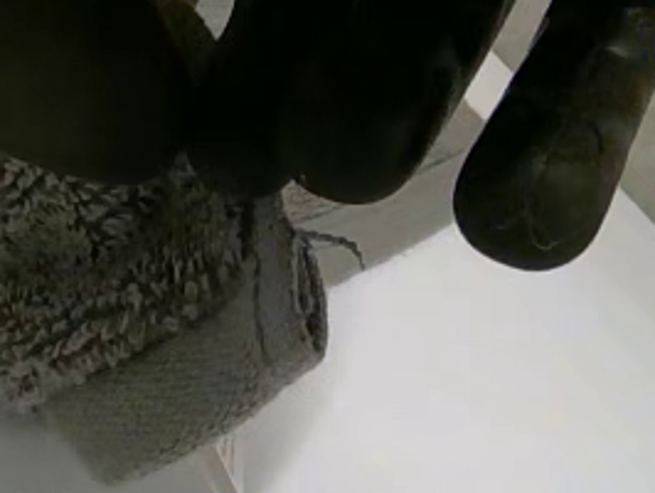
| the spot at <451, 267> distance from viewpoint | 34.3 cm |
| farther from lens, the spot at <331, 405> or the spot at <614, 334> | the spot at <614, 334> |
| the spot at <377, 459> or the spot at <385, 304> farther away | the spot at <385, 304> |
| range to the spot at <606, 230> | 53.0 cm |
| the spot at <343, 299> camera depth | 27.5 cm |
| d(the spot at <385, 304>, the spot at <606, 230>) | 27.5 cm |
